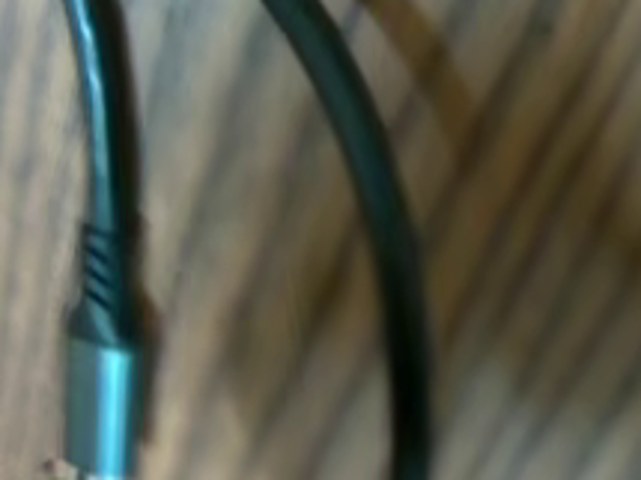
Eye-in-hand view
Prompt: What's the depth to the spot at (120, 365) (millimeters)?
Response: 135 millimetres

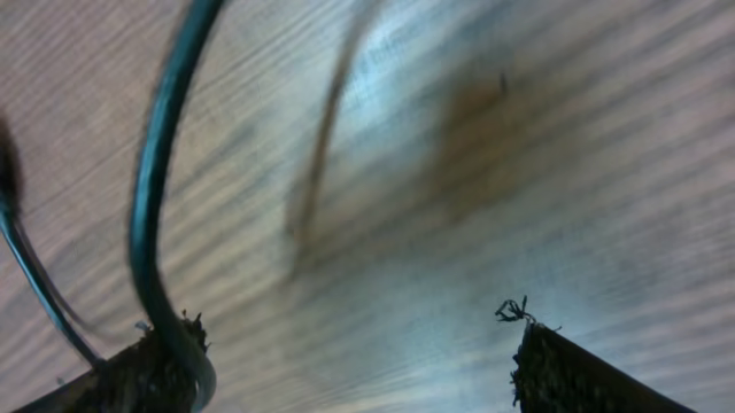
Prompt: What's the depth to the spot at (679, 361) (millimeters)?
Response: 130 millimetres

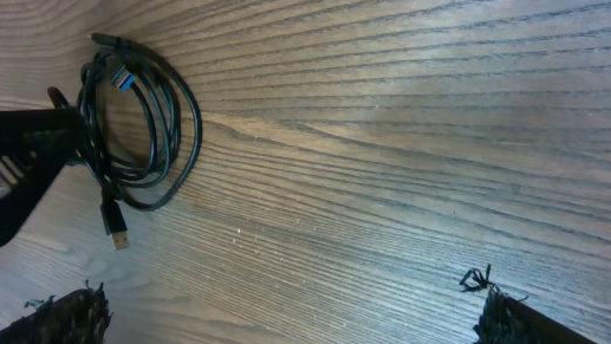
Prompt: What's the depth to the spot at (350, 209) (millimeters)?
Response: 231 millimetres

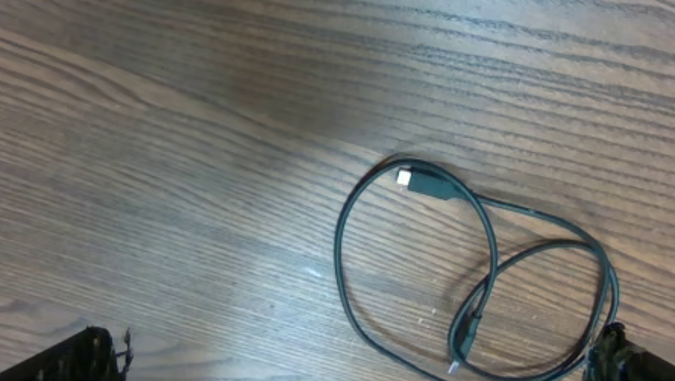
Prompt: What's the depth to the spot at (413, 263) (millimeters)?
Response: 293 millimetres

